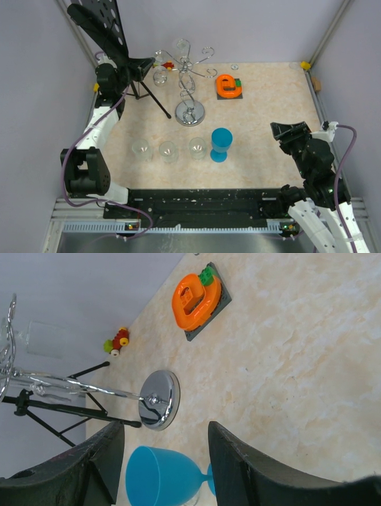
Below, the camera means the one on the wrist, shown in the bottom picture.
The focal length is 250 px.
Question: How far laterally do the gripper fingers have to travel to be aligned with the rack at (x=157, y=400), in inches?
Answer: 1.1 in to the left

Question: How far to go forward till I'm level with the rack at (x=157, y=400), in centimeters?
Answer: about 27.6 cm

